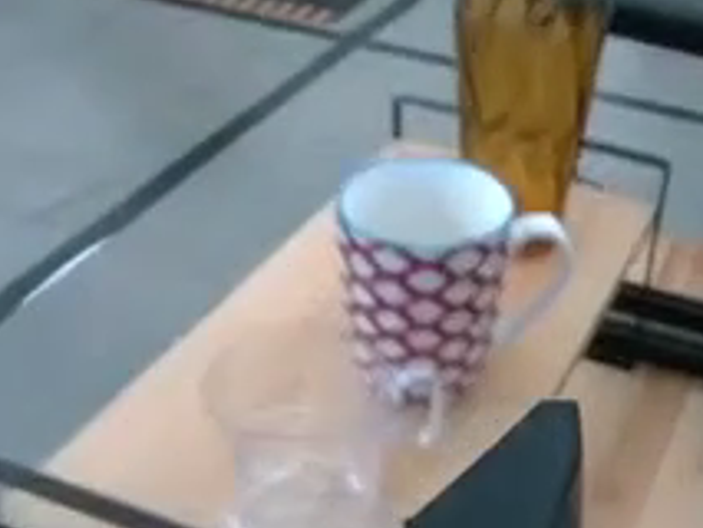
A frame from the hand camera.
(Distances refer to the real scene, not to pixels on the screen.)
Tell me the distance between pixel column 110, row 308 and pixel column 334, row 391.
185 centimetres

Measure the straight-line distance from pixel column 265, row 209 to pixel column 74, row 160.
55 centimetres

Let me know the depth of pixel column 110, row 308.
235 centimetres

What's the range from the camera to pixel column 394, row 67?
333 centimetres

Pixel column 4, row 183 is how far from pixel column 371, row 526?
246 centimetres

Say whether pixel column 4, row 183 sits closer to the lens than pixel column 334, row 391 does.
no

